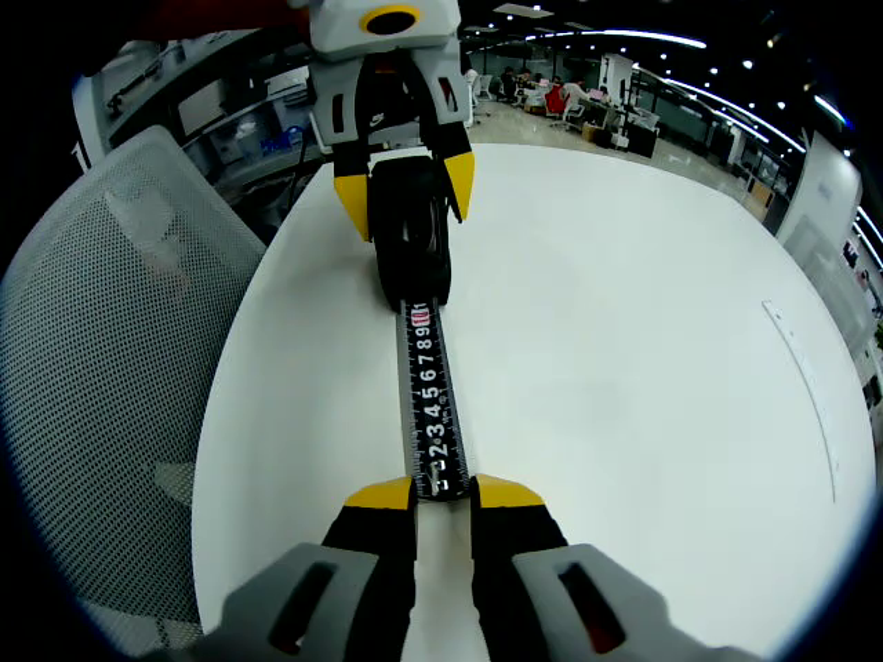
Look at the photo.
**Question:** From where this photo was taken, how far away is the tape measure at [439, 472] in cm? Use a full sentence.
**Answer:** The distance from the camera to the tape measure at [439, 472] is 11.8 centimeters.

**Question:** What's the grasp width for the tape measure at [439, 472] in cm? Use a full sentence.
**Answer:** To grasp the tape measure at [439, 472], the gripper must open about 2.5 centimeters.

